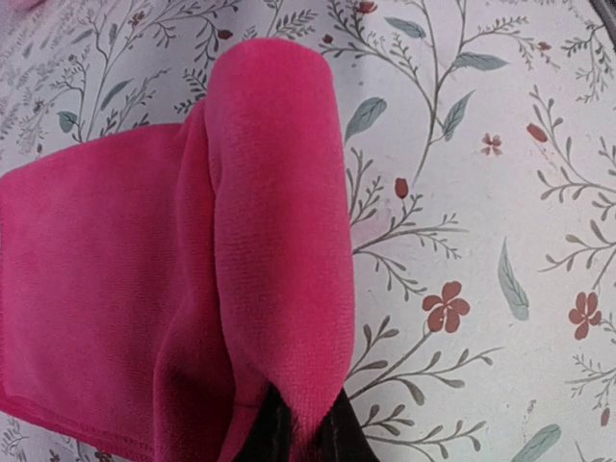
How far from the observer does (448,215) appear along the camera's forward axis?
116 millimetres

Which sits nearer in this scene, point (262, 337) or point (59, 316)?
point (262, 337)

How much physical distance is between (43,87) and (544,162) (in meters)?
0.341

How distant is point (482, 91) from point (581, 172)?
5.8 centimetres

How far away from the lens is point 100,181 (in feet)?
0.442

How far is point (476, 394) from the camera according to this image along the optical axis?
9.8cm

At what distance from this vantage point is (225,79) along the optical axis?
86mm

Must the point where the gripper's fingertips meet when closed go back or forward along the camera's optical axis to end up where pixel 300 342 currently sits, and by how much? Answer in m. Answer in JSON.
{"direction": "back", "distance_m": 0.017}

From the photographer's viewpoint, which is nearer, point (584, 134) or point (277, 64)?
point (277, 64)

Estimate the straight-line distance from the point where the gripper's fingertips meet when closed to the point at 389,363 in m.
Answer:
0.033

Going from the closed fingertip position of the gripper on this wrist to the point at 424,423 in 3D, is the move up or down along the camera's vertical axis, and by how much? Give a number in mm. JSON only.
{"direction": "down", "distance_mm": 20}

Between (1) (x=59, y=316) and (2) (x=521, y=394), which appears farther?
(1) (x=59, y=316)

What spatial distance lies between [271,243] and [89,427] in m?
0.132

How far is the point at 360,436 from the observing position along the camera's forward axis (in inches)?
2.44

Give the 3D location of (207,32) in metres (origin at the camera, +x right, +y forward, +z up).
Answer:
(-0.058, 0.165, 0.115)

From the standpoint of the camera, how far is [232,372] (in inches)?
3.73

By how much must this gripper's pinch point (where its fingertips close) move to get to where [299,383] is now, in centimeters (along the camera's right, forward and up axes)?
(-0.2, -2.0, 1.3)

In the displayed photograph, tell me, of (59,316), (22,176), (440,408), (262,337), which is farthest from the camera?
(22,176)

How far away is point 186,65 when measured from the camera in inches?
6.32

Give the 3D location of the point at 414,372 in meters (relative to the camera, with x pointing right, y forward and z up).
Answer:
(0.039, 0.105, -0.052)

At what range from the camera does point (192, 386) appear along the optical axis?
0.094 m

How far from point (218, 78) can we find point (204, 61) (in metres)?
0.089

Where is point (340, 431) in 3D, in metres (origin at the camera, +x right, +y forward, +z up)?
(0.008, 0.064, -0.046)

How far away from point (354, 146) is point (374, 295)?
2.33 inches

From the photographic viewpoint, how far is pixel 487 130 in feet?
0.396

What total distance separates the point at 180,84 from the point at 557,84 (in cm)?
19.6

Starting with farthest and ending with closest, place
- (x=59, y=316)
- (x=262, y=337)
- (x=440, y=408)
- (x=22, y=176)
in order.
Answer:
(x=22, y=176) > (x=59, y=316) > (x=440, y=408) > (x=262, y=337)
